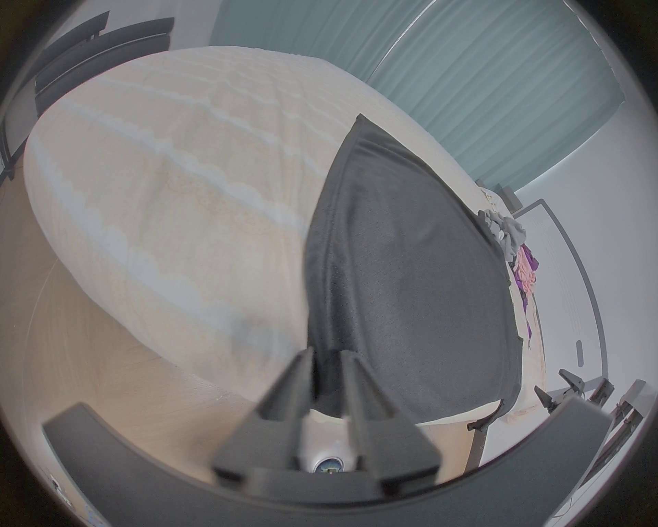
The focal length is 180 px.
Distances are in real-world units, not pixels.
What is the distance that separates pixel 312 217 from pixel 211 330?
0.101 metres

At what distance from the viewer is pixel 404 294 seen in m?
0.155

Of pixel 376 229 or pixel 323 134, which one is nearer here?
pixel 376 229

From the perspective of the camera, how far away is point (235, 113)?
141 millimetres

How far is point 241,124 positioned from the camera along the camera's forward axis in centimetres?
13.9

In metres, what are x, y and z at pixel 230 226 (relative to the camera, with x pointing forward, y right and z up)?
(0.100, -0.060, 0.023)

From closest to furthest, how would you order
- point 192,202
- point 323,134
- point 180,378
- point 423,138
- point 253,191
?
point 180,378
point 192,202
point 253,191
point 323,134
point 423,138

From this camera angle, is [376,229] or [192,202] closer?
[192,202]

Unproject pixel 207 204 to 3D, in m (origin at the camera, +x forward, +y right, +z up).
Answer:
(0.097, -0.077, 0.038)

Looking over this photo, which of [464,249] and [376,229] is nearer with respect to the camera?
[376,229]

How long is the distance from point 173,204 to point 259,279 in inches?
2.91

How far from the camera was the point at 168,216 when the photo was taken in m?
0.082

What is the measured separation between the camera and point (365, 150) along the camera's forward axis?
0.221m

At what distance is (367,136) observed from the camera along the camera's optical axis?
0.808 ft

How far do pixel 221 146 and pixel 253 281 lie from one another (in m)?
0.119

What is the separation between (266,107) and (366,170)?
150 mm

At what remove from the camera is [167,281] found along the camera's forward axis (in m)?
0.074

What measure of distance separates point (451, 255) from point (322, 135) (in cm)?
24.4

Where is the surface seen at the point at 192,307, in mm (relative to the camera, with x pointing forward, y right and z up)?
(77, -70, -23)

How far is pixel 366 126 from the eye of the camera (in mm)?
265

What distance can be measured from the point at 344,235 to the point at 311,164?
83 mm

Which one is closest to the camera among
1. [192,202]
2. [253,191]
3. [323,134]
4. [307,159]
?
[192,202]

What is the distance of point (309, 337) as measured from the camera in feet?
0.336
